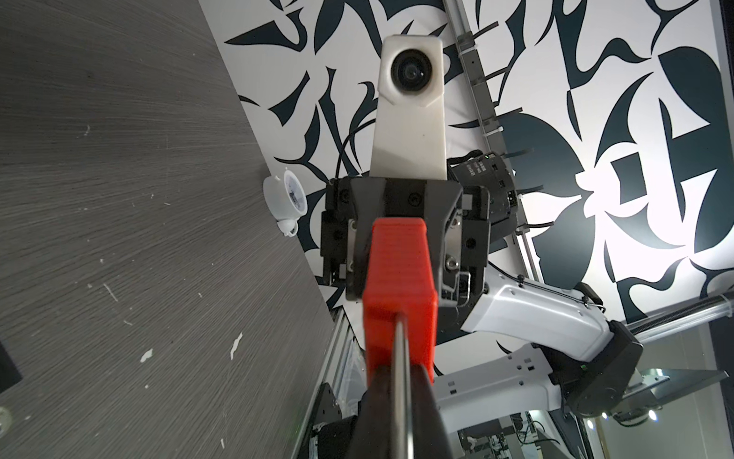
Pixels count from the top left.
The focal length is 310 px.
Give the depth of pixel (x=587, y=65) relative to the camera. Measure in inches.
Around 22.5 inches
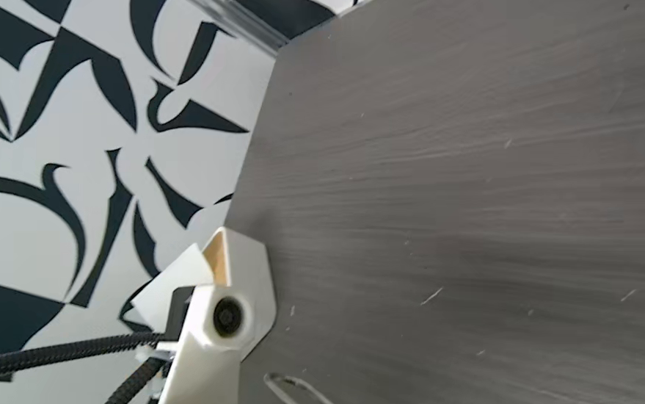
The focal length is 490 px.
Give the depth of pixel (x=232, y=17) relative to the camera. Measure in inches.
Around 31.9 inches
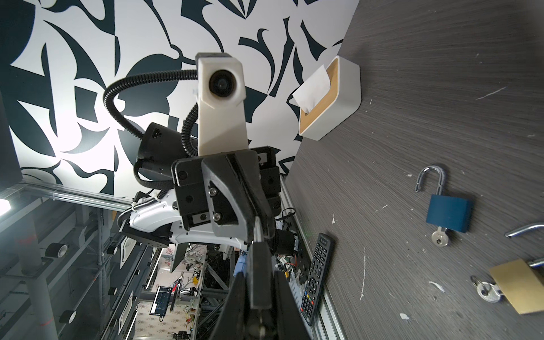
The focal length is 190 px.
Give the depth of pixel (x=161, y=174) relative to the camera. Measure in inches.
Around 9.2 inches
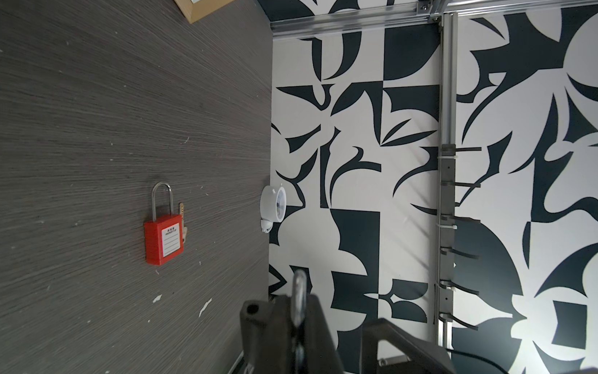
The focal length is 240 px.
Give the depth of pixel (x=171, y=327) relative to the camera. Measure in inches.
Around 12.8 inches
